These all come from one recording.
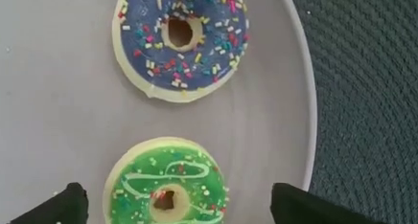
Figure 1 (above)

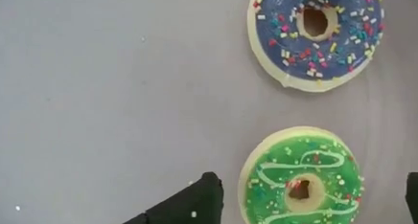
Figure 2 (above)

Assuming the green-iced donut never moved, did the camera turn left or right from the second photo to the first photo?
Right.

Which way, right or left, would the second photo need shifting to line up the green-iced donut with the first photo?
Left.

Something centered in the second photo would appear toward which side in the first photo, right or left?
Left.

